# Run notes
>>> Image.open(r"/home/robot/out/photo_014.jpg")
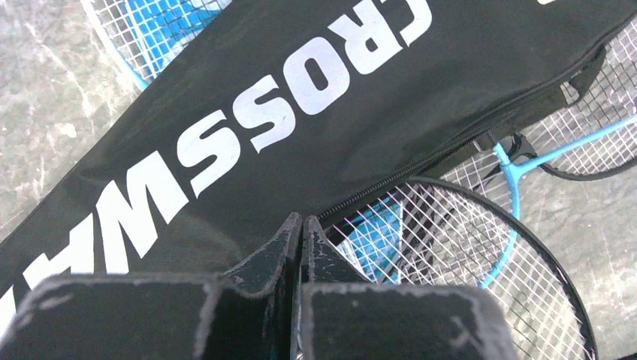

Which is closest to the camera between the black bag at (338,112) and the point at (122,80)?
black bag at (338,112)
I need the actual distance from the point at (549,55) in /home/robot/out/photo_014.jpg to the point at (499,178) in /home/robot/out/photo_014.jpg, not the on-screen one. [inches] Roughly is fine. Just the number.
6
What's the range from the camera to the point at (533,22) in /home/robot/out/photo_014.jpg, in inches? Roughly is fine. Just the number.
8
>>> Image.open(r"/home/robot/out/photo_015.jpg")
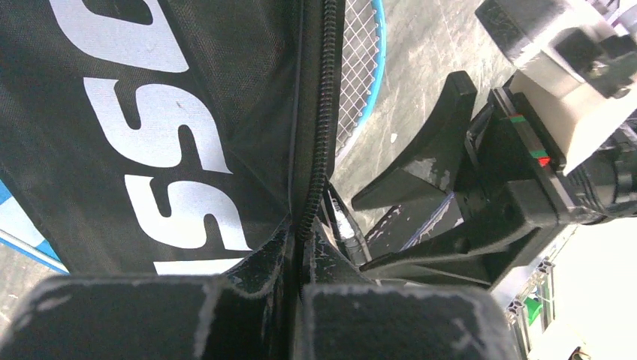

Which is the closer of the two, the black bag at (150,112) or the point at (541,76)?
point at (541,76)
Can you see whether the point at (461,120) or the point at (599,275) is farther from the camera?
point at (599,275)
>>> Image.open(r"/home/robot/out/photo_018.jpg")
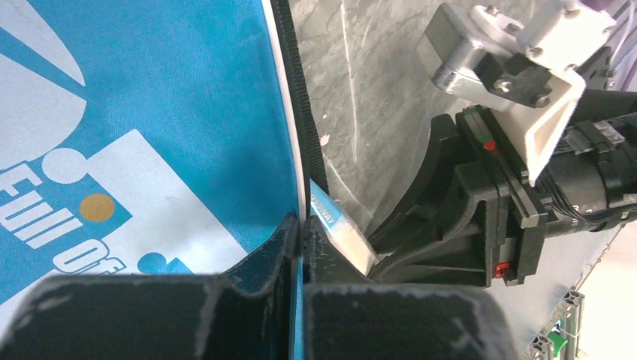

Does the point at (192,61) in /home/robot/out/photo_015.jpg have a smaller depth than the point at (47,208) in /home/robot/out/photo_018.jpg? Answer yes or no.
no
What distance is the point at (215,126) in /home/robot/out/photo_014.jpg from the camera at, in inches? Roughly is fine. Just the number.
10
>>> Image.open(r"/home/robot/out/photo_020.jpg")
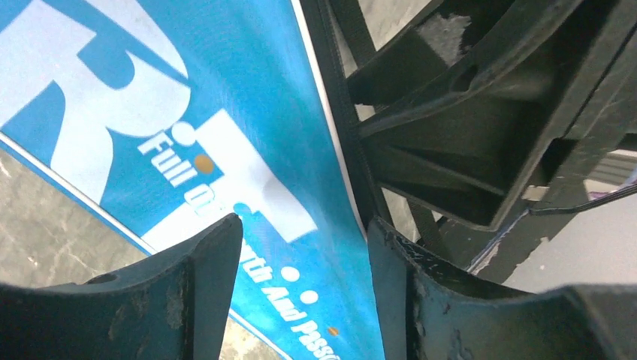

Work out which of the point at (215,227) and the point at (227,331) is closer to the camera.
point at (215,227)
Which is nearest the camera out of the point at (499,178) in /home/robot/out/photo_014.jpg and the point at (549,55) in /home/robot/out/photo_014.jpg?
point at (549,55) in /home/robot/out/photo_014.jpg
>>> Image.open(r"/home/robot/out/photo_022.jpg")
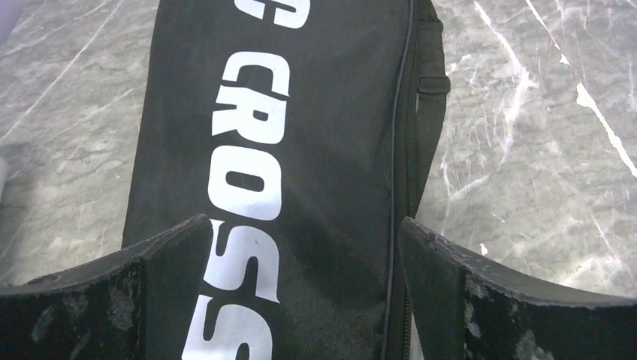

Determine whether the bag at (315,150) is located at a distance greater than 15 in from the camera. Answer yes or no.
no
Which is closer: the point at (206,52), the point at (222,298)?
point at (222,298)
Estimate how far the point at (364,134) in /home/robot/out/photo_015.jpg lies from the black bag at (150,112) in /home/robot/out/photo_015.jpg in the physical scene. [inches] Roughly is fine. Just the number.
7
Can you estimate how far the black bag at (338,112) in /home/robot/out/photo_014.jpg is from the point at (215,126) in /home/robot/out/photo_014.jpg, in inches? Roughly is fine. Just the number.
4
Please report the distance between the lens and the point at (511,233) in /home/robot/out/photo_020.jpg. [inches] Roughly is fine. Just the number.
13
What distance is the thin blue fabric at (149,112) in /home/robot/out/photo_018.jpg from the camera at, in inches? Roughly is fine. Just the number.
6
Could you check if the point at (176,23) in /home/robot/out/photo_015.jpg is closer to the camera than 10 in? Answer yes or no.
yes
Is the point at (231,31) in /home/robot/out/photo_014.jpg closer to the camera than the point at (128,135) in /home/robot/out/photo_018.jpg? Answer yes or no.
no
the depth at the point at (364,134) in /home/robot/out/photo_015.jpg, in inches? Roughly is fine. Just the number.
12
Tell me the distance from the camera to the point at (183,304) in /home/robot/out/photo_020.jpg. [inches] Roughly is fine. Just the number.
3
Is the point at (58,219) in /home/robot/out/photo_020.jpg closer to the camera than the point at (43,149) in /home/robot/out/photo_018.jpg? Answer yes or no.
no
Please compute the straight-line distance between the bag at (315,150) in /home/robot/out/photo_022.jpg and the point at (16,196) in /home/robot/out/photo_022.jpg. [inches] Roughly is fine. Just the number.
9
